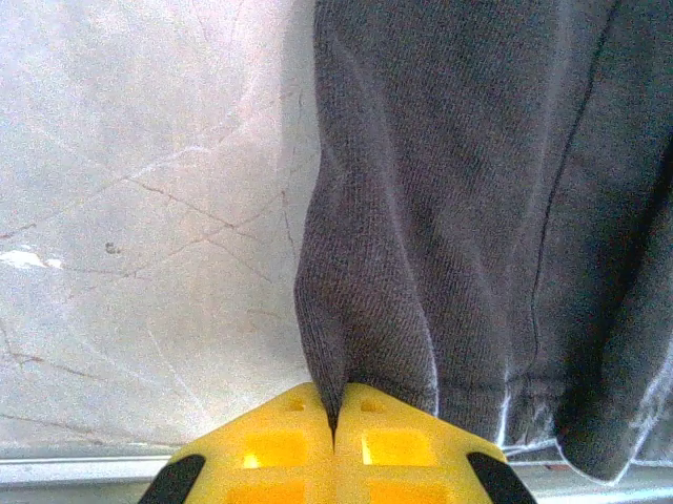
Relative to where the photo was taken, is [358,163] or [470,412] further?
[470,412]

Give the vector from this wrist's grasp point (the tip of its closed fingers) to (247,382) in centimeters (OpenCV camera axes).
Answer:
(-2.4, 0.1, 2.1)

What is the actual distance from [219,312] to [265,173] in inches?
1.44

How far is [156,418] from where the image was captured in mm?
108

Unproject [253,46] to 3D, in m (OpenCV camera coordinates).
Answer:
(-0.016, -0.043, 0.085)

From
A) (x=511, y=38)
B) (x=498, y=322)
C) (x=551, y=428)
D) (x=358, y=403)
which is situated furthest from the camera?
(x=551, y=428)

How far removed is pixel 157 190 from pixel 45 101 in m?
0.025

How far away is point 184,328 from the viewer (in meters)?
0.102

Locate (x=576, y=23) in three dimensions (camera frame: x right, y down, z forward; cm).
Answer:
(6.7, -6.3, 11.1)

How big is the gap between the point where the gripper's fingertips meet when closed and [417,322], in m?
0.030

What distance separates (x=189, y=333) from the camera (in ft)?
0.338

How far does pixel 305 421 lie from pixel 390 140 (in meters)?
0.067

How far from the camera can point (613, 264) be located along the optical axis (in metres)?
0.147

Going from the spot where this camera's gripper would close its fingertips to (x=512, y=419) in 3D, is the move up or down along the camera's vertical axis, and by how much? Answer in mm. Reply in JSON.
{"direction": "down", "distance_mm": 25}

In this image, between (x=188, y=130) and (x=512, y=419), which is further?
(x=512, y=419)

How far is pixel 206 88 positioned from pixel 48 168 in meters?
0.035

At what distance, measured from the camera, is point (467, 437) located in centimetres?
6.7

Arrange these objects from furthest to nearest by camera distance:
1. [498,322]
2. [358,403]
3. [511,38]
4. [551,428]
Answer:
[551,428] → [498,322] → [511,38] → [358,403]

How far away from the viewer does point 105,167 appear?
8.4cm

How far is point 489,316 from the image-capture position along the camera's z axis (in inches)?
4.86

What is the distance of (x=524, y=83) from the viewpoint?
0.107 m

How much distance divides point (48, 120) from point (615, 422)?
7.77 inches

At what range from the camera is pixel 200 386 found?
0.110 metres

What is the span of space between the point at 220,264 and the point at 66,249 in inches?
1.27

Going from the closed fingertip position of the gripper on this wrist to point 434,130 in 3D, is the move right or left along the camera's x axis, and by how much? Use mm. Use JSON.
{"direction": "right", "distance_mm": 26}

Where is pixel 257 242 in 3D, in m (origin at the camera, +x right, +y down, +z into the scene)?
(-0.018, -0.003, 0.101)

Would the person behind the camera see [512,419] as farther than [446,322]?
Yes
